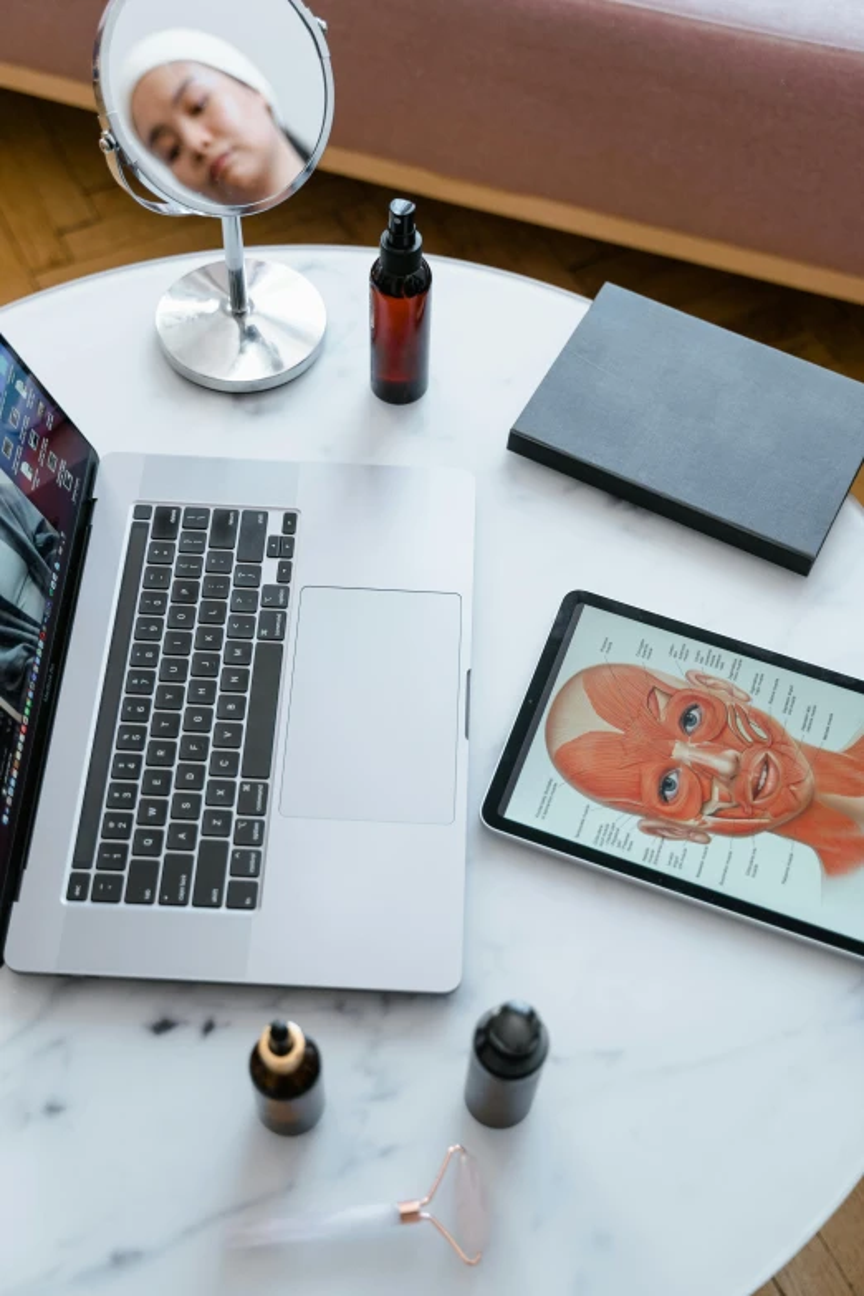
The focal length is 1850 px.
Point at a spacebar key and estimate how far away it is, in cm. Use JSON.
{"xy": [262, 710], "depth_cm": 122.7}
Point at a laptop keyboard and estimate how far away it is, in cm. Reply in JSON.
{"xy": [189, 710], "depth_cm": 122.9}
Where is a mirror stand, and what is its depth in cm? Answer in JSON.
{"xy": [240, 321], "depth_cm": 139.5}
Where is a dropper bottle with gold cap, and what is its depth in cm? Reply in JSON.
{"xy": [287, 1078], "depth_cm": 106.0}
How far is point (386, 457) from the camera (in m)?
1.361
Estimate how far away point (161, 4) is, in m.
1.217
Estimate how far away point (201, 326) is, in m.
1.392
